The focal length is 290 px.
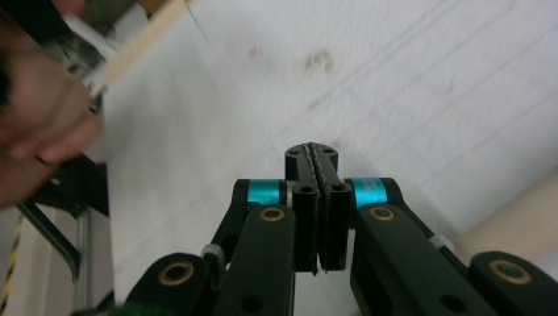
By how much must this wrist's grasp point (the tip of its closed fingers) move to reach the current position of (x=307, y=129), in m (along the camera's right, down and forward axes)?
(0.005, -0.021, 0.032)

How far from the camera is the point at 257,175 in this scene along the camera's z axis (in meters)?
0.148

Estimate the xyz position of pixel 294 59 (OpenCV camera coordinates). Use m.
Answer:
(0.009, -0.058, 0.171)

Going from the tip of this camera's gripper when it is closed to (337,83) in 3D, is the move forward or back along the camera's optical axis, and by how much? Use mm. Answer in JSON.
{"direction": "forward", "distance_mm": 35}

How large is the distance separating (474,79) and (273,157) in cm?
9.4

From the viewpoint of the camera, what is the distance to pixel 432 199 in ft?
0.339

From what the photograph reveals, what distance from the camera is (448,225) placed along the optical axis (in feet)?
0.320

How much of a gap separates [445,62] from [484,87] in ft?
0.067

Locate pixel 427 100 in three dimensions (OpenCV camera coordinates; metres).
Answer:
(0.062, -0.024, 0.120)

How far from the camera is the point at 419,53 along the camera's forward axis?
0.131 meters

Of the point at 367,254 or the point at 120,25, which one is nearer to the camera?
the point at 367,254

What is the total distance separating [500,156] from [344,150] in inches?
2.24

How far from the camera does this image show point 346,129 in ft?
0.437

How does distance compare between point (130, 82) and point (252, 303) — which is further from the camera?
point (130, 82)

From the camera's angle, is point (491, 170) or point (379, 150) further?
point (379, 150)

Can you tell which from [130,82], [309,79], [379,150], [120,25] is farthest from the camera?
[120,25]

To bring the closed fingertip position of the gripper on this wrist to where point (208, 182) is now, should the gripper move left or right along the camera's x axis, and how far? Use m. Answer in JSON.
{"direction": "left", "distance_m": 0.049}

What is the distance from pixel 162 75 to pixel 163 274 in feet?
0.745

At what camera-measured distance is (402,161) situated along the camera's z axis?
0.115 m

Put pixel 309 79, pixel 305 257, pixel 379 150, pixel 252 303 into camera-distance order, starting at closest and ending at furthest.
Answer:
pixel 252 303, pixel 305 257, pixel 379 150, pixel 309 79

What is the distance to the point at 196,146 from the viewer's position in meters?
0.182

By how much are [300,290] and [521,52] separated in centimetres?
12.6

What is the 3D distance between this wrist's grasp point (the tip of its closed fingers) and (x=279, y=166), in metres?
0.032

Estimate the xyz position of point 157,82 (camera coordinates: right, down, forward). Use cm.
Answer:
(-10.5, -6.5, 24.6)

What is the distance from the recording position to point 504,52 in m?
0.113

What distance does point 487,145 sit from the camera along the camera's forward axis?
0.102 m
